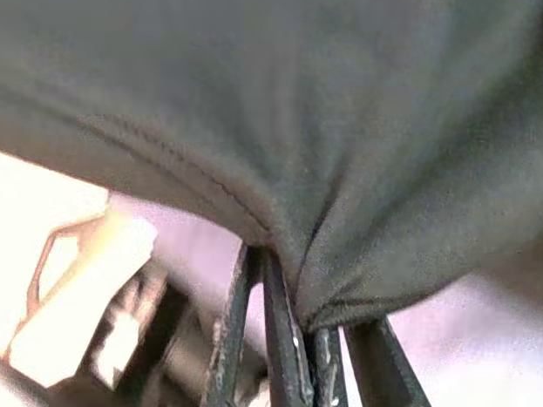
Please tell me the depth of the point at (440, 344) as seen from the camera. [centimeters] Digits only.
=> 24.0
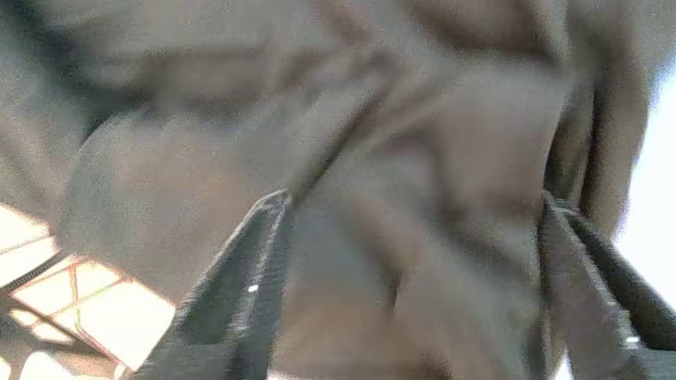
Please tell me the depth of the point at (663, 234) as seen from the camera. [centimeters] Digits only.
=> 12.3
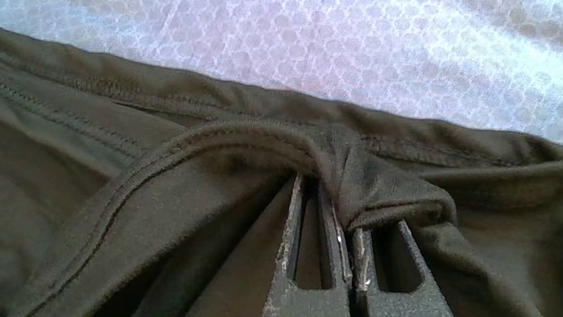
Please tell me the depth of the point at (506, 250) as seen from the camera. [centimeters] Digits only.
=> 12.4
